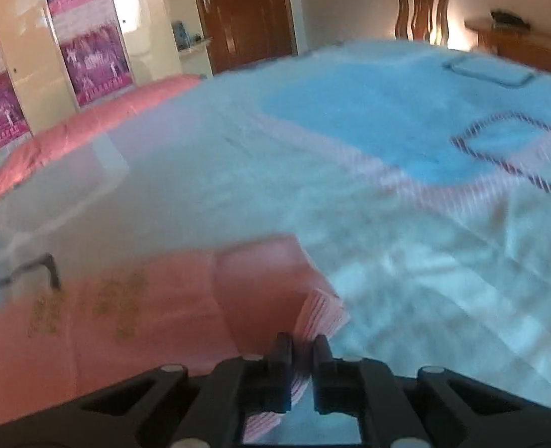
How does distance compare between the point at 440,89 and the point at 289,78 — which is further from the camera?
the point at 289,78

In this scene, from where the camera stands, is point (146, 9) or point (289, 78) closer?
point (289, 78)

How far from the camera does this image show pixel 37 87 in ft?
6.311

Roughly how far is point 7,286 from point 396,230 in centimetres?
28.2

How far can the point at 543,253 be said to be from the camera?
0.508ft

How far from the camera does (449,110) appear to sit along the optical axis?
0.288 meters

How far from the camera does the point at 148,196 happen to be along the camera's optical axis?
0.921ft

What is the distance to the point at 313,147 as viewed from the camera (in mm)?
280

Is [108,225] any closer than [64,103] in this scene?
Yes

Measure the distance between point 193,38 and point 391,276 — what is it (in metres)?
3.015

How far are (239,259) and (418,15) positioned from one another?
2577 mm

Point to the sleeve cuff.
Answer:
[319,316]

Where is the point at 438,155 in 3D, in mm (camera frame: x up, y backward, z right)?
(50, -240, 112)

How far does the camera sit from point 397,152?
25.2 centimetres

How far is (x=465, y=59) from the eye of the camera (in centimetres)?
38.4

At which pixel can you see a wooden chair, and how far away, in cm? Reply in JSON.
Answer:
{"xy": [424, 7], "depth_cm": 202.9}

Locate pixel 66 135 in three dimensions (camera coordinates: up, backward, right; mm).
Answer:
(389, -1369, -884)

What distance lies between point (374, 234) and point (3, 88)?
2550 mm

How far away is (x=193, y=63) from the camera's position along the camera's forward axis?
267.2 centimetres
